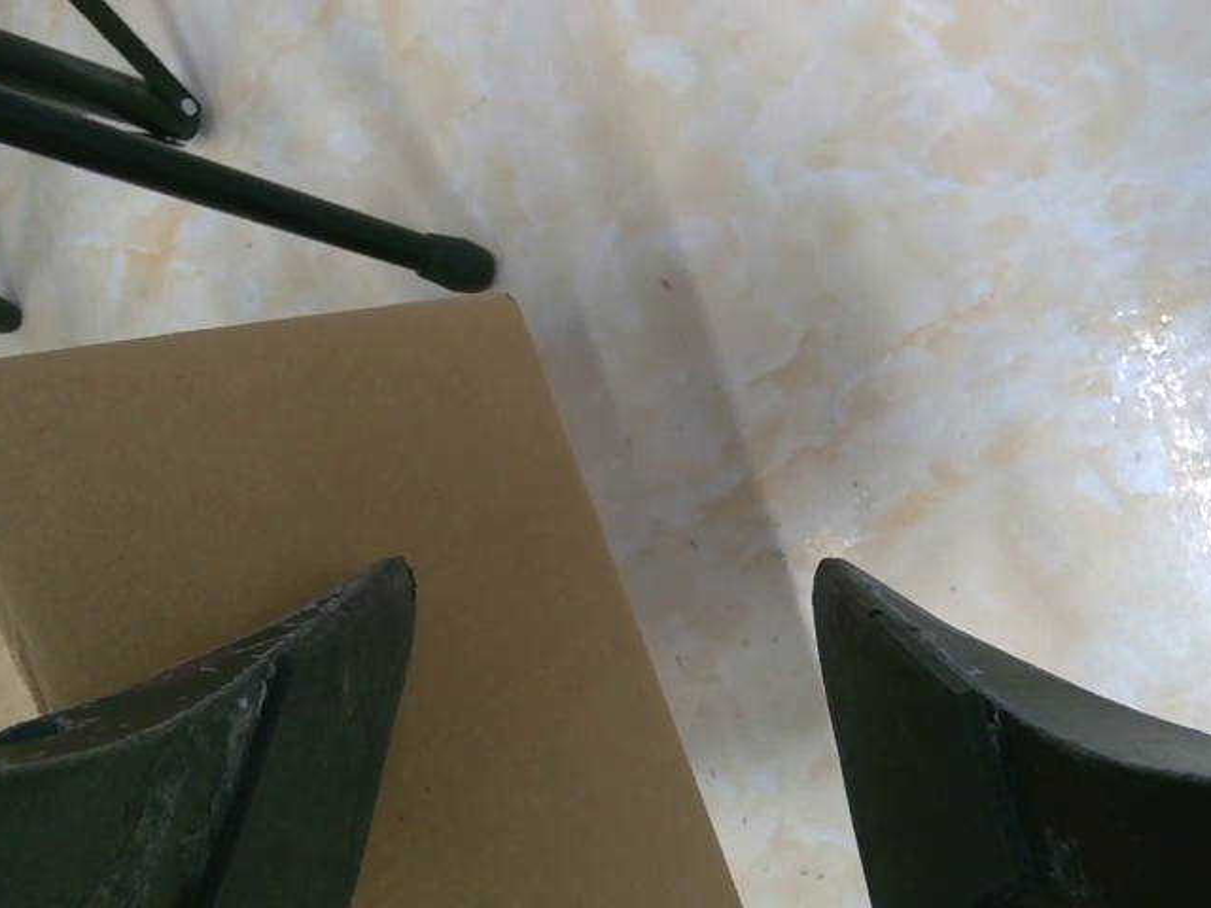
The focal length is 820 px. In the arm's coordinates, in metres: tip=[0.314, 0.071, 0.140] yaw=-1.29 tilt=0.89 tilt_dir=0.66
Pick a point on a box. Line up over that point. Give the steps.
Box: pixel (103, 500)
Where the gripper would land: (779, 503)
Offset right in the picture ≈ -0.061 m
Offset up in the picture ≈ 0.015 m
Picture right, in the arm's axes = (cos(yaw), sin(yaw)) = (cos(-1.29), sin(-1.29)) = (0.277, -0.961)
Picture up, in the arm's axes = (-sin(yaw), cos(yaw)) = (0.961, 0.277)
Move = offset right × picture right + offset up × picture up = -0.061 × (0.277, -0.961) + 0.015 × (0.961, 0.277) = (-0.002, 0.063) m
Target = tip + move = (0.314, 0.071) + (-0.002, 0.063) = (0.312, 0.134) m
Distance to move = √((-0.002)² + 0.063²) = 0.063 m
Lined up already (within 0.02 m)? 0.063 ≥ 0.02, so no
